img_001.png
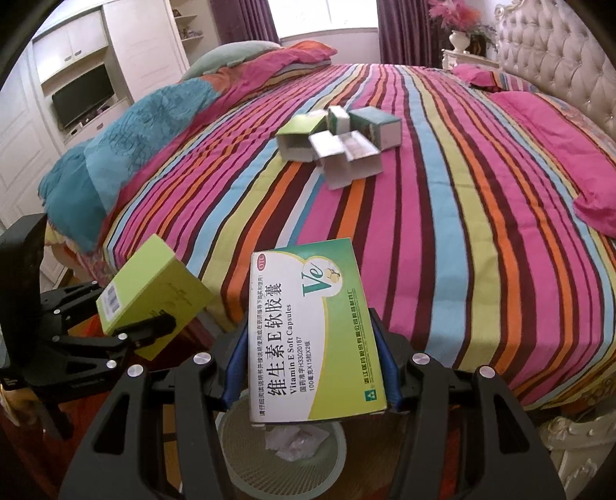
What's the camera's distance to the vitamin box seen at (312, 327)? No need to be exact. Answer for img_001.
It's about 4 inches away.
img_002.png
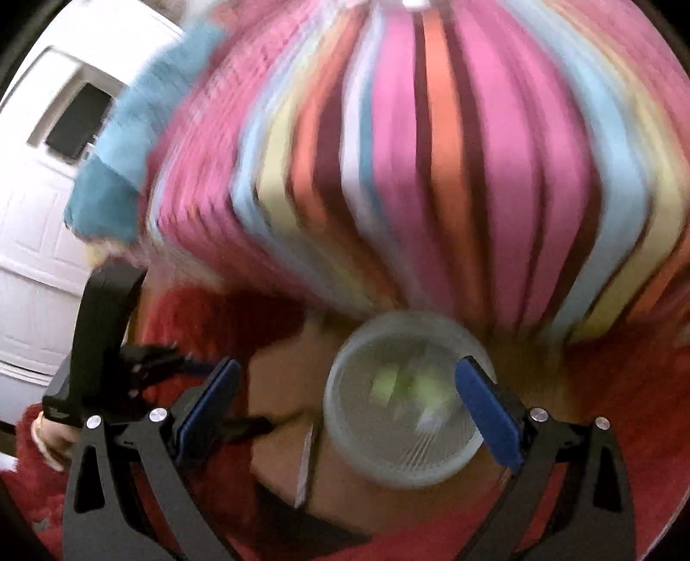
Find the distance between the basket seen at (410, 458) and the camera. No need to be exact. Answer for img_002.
The depth is 14 inches.
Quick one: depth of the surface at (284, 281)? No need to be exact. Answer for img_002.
Depth: 13 inches.
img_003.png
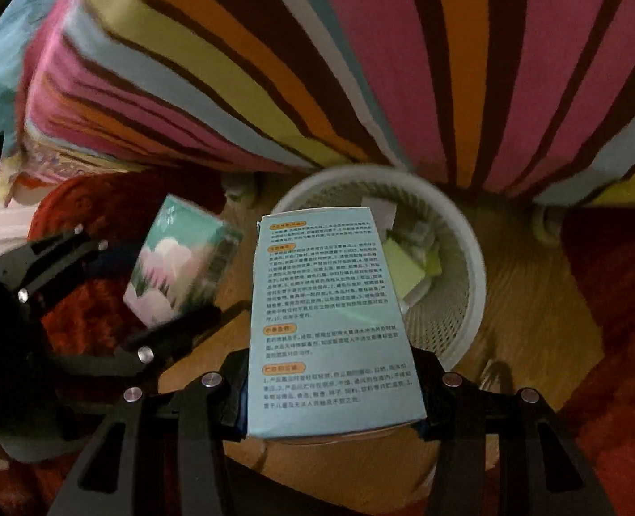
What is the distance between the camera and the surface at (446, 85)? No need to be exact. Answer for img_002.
Its depth is about 4 inches.
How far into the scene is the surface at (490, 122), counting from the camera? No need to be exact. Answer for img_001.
The depth is 15 inches.
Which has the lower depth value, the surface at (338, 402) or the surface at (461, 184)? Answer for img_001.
That's the surface at (338, 402).
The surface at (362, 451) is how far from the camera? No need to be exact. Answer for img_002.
Looks like 14 inches.
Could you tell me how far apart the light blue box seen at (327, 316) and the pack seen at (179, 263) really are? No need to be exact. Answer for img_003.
It comes to 3 inches.
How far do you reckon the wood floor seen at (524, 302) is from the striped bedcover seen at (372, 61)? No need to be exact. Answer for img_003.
Straight line: 20 inches.
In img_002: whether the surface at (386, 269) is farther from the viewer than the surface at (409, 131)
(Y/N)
Y
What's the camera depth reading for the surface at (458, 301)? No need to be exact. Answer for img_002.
9 inches or so.
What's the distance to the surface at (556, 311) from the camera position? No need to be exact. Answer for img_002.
Maybe 7 inches.
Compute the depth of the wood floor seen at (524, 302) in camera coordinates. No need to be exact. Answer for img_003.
I'd estimate 15 inches.
